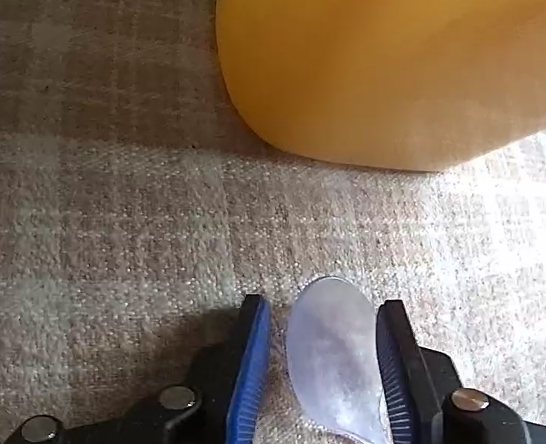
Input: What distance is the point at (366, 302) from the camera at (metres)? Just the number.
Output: 0.153
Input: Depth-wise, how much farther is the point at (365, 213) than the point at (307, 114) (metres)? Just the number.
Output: 0.035
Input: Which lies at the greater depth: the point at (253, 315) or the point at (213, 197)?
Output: point at (213, 197)
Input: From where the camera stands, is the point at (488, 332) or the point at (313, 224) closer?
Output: point at (313, 224)
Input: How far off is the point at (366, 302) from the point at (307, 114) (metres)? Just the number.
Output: 0.066
